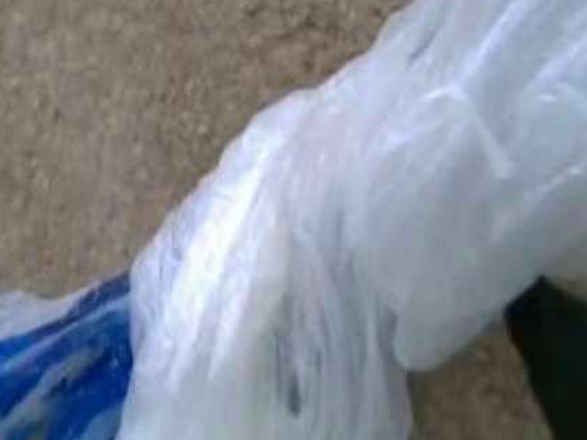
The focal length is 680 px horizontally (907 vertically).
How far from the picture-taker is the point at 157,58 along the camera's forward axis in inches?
5.75

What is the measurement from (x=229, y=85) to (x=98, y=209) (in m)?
0.036

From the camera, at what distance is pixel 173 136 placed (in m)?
0.145

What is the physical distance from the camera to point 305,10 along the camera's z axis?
141 millimetres

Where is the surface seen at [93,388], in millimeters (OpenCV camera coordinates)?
(-39, 25, 128)

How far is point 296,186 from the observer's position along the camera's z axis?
0.368ft

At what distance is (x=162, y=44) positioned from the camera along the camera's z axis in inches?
5.74

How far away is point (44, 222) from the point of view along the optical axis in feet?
0.491

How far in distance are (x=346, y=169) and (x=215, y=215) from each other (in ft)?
0.075

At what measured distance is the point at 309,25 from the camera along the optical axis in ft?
0.463

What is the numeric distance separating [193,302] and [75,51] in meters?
0.063

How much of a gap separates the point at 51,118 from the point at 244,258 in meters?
0.065

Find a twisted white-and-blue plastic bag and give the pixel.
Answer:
(385, 260)

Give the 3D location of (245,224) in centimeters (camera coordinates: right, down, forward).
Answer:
(-0.8, 0.1, 11.2)

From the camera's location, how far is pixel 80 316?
130 mm
